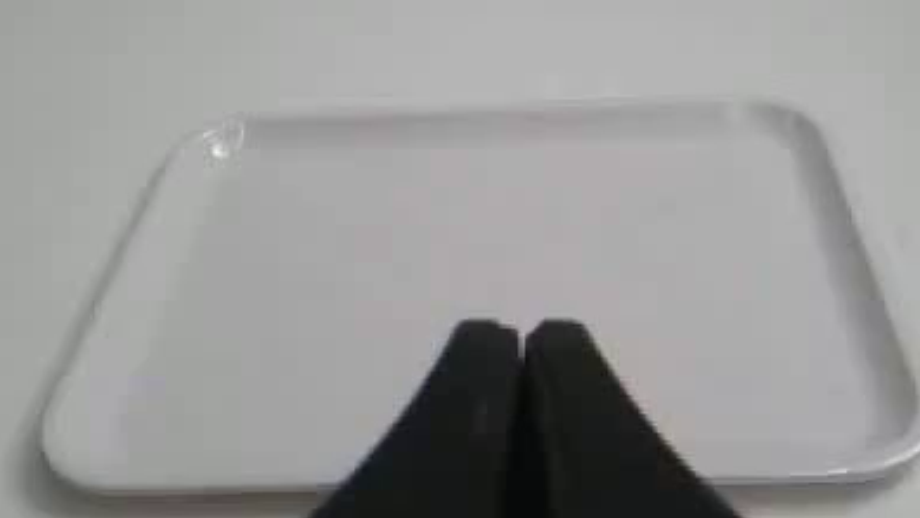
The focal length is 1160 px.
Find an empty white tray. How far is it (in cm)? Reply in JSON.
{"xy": [488, 292], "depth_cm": 40.3}
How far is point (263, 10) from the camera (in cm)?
59.5
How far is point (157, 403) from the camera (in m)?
0.367
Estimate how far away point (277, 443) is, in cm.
35.1
